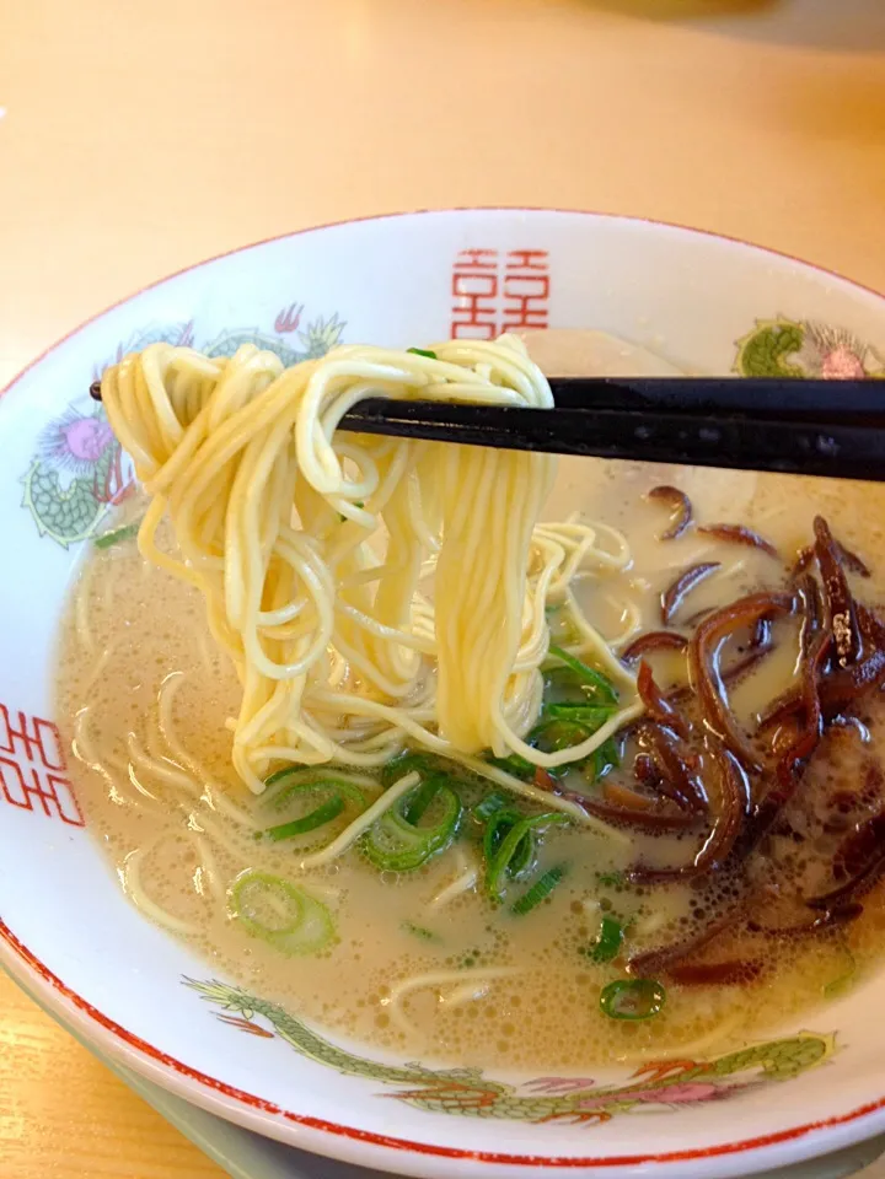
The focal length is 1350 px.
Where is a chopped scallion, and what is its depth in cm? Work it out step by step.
Pixel: (280, 914)
Edges: (232, 886), (330, 942)
Size in the image = √((330 - 232)² + (942 - 886)²) = 113 px
Physical size ≈ 2.0 cm
Distance from the camera = focal length · physical size / size in the image = 1350 · 2.0 / 113 = 23.9 cm
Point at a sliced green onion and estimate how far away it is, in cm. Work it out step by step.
Pixel: (307, 787)
Edges: (256, 832), (358, 786)
Size in the image = √((358 - 256)² + (832 - 786)²) = 112 px
Physical size ≈ 2.2 cm
Distance from the camera = focal length · physical size / size in the image = 1350 · 2.2 / 112 = 26.5 cm
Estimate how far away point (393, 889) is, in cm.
25.0
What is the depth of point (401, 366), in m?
0.223
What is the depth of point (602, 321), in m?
0.344
